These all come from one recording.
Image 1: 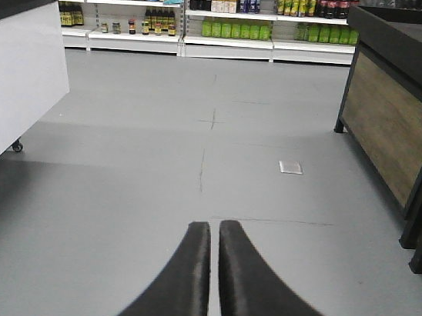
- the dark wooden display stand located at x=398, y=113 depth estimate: 1.6 m
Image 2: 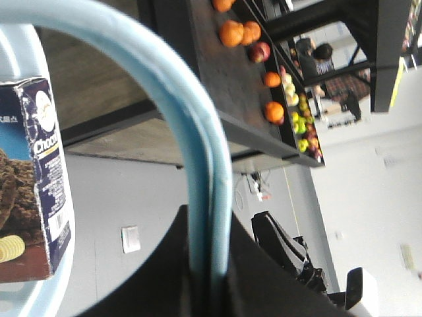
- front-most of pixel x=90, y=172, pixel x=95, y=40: Pixel x=95, y=40
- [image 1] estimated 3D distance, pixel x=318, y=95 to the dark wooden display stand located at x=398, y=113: 1.5 m
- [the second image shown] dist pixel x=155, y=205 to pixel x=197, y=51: 1.1 m
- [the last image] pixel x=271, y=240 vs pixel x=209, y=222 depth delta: 0.3 m
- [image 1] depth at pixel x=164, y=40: 3.8 m
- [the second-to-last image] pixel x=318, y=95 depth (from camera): 3.1 m
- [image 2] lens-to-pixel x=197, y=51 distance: 0.8 m
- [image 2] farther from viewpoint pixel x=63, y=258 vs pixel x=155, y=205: Pixel x=155, y=205
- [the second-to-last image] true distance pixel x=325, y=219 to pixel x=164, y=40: 2.8 m
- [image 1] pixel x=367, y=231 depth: 1.6 m
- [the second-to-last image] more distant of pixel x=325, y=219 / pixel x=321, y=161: Pixel x=321, y=161
